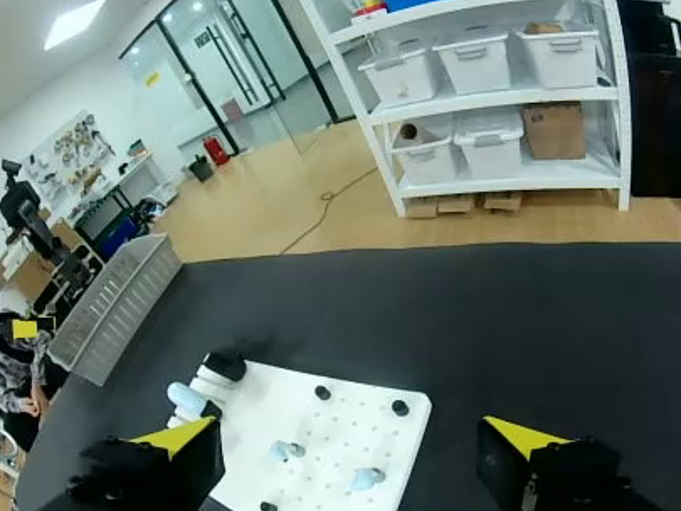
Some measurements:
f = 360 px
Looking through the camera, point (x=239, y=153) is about 434 cm away.
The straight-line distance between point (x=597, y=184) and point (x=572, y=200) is 18 cm.
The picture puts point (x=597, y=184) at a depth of 125 cm.
